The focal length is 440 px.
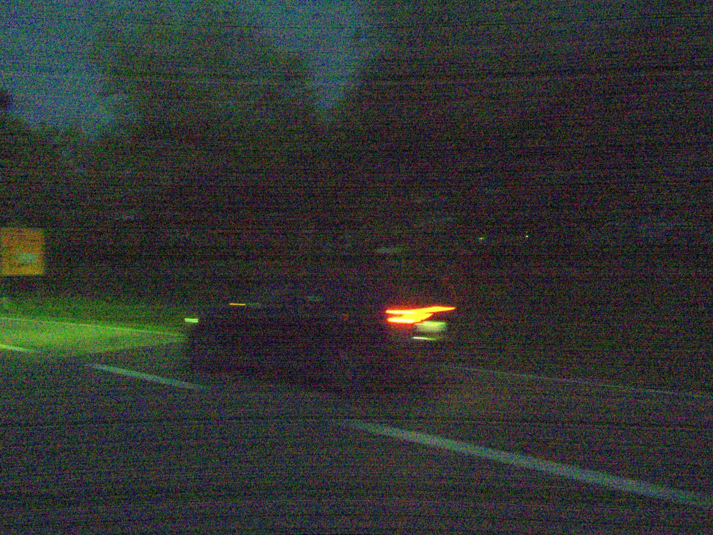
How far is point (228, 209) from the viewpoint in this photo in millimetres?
17405

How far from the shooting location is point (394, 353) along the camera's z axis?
5511 millimetres

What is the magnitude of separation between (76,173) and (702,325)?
31582 millimetres

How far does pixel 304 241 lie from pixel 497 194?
6.74 metres

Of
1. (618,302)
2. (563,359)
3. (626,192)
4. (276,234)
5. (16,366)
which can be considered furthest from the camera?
(276,234)

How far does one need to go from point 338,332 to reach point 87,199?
958 inches

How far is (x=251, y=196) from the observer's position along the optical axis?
18.3 meters

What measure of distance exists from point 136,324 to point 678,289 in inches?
677

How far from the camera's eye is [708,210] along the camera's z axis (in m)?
10.6

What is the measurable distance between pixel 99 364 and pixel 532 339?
30.0 feet

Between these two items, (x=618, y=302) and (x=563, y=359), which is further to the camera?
(x=618, y=302)

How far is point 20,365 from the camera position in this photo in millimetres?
7804

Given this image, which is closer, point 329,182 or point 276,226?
point 329,182

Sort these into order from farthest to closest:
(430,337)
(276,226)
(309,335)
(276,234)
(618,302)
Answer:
(276,226) > (276,234) > (618,302) > (309,335) > (430,337)

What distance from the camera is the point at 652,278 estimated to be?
11156 mm

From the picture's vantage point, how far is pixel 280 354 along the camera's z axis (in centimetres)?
642

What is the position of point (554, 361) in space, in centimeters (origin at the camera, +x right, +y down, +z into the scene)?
(393, 181, 896)

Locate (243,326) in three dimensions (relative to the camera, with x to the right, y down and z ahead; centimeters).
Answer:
(-181, 90, 683)

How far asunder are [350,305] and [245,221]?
38.8 feet

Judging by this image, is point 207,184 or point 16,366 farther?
point 207,184

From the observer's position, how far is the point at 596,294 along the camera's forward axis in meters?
10.7

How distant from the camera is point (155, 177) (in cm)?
1835

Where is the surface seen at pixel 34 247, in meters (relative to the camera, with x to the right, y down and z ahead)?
(-17.97, -1.09, 23.44)
